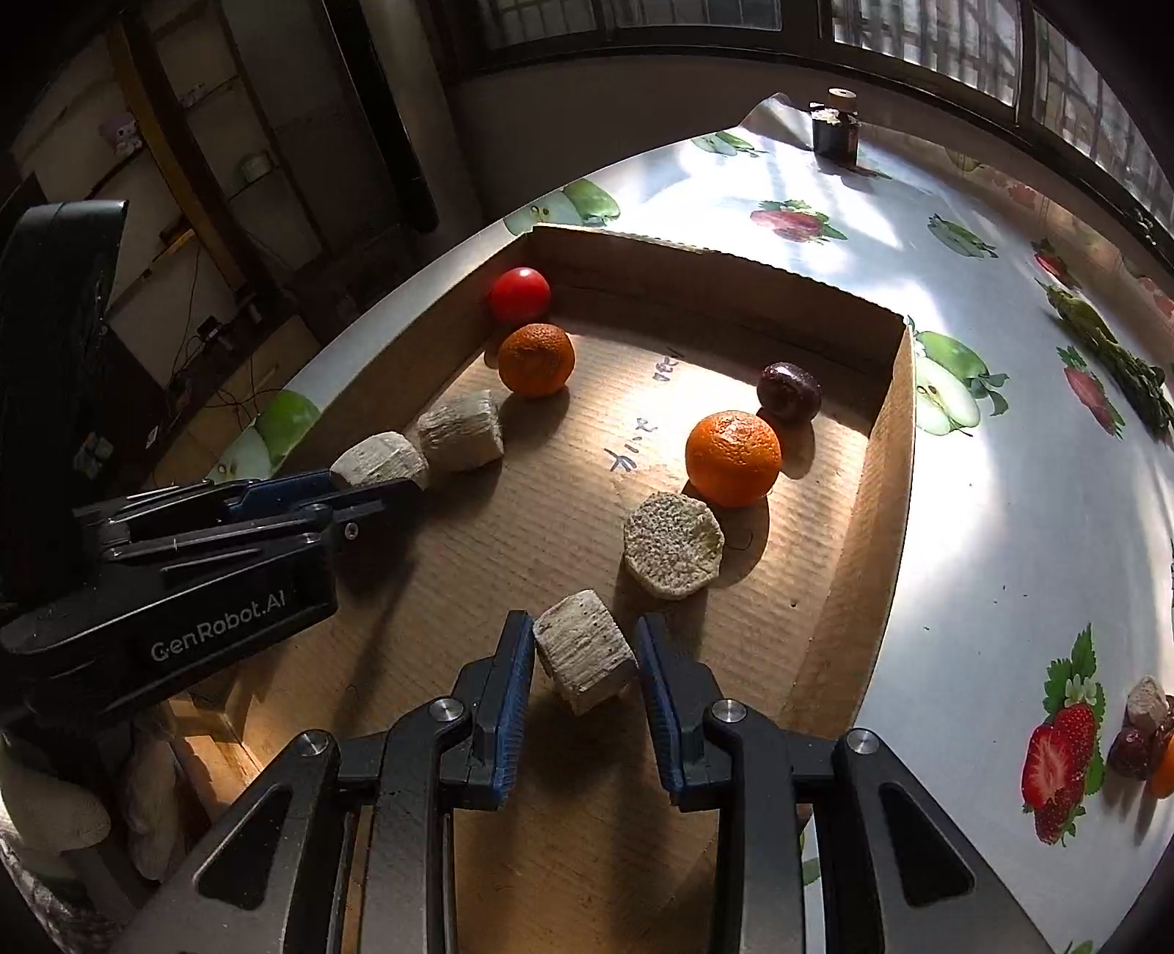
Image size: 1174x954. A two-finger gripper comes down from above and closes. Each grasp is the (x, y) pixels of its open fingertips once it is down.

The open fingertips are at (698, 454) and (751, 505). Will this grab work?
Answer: No

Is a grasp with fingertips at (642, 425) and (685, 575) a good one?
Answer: No

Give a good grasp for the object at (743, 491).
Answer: [[655, 456], [801, 495]]

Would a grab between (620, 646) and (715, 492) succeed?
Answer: No

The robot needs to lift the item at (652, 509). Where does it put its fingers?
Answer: [[591, 554], [750, 573]]

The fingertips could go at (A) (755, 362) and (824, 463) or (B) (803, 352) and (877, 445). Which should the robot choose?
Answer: A

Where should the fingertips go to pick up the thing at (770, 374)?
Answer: [[743, 379], [830, 440]]

